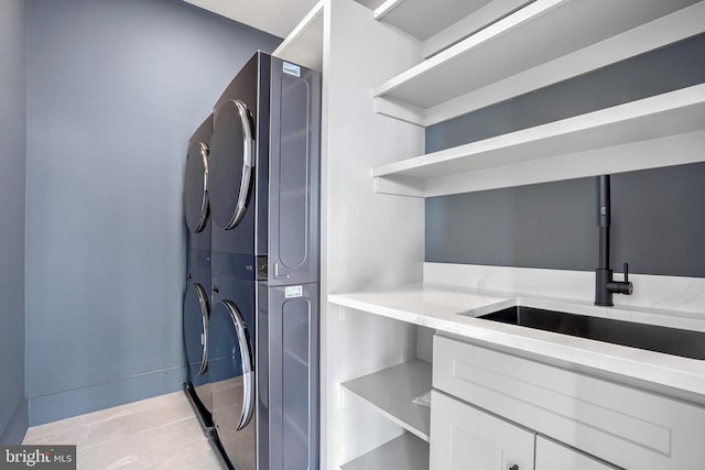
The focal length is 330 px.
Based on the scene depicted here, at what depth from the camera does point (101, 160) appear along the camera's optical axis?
228 cm

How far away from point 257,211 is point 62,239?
1.80 meters

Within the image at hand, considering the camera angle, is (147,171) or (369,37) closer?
(369,37)

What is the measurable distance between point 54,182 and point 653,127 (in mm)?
3082

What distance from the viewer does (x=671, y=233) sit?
3.58ft

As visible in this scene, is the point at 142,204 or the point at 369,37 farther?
the point at 142,204

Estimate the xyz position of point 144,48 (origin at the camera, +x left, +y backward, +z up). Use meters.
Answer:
(1.54, -2.42, 1.38)

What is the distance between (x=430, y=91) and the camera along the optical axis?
1.60 metres

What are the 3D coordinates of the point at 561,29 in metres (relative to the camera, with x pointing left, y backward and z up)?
(-0.72, -1.12, 0.71)

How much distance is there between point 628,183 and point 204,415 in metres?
2.48

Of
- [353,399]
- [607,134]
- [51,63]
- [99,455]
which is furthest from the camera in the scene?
[51,63]

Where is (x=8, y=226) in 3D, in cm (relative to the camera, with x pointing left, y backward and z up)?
(183, -173, 5)

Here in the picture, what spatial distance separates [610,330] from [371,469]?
1096 millimetres

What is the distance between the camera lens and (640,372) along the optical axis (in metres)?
0.62

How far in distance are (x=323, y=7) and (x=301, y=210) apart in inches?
36.6

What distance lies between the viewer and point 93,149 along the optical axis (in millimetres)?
2250

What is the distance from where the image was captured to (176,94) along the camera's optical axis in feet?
8.34

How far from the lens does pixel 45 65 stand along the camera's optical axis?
2109mm

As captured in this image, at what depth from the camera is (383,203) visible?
1637mm

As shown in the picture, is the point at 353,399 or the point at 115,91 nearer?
the point at 353,399

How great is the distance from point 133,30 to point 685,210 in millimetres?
3300

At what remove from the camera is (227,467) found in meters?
1.68

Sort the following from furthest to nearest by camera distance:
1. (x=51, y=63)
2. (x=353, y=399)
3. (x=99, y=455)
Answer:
1. (x=51, y=63)
2. (x=99, y=455)
3. (x=353, y=399)
